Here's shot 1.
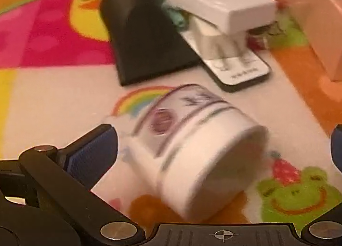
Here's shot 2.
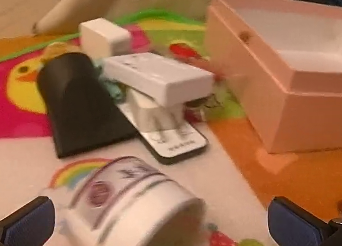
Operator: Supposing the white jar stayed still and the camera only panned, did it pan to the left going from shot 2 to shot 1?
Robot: Yes
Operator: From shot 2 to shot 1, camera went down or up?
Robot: Down
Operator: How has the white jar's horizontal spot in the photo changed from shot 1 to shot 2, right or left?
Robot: Left
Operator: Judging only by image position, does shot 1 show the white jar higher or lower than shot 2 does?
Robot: Higher
